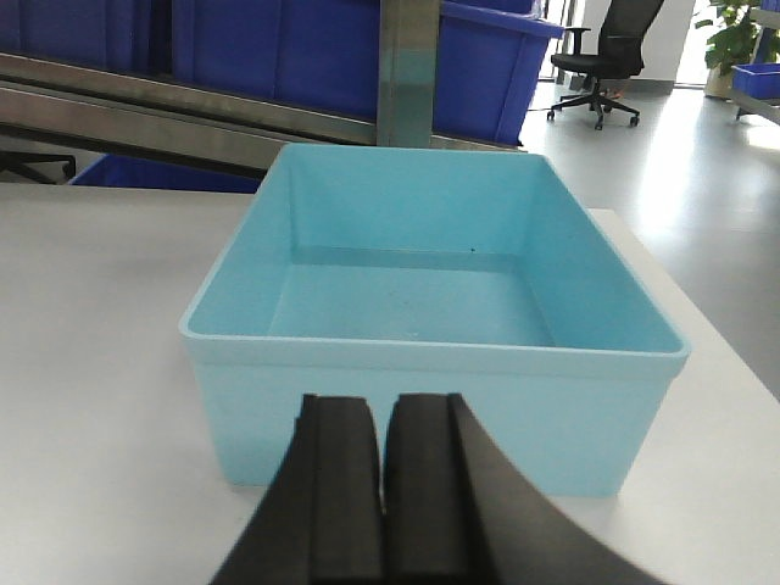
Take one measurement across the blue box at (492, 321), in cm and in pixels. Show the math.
Real size ≈ 24.1 cm
Edge pixels: (187, 313), (679, 327)
Size in pixels = sqrt((679 - 187)^2 + (327 - 313)^2) = 492 px
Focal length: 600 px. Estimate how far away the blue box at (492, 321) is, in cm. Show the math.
Distance from the camera = focal length * real size / size in pixels = 600 * 24.1 / 492 = 29.4 cm
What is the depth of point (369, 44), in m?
0.710
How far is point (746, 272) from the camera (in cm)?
204.0
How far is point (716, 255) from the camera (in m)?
2.142
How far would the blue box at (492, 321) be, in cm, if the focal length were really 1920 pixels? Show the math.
Distance from the camera = focal length * real size / size in pixels = 1920 * 24.1 / 492 = 94.0 cm
